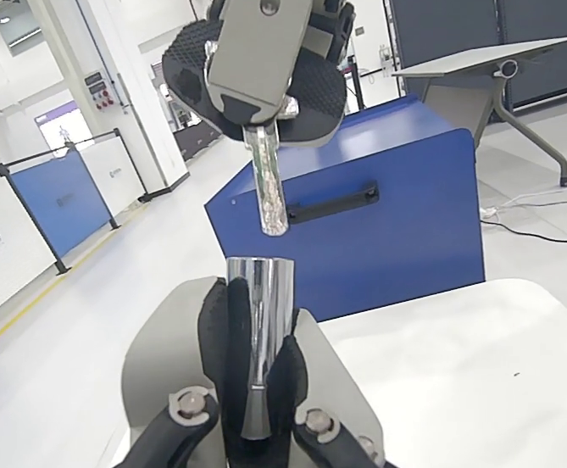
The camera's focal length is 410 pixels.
Question: Please report the distance between the lens and the lock near <263, 282>.
Answer: 116mm

Question: Please report the distance between the lens and the key near <269, 192>.
Answer: 134mm

Question: Please report the distance between the lens and the spot at <204, 288>.
Answer: 118mm

Question: Please report the distance between the lens and the spot at <458, 8>.
Answer: 3789mm

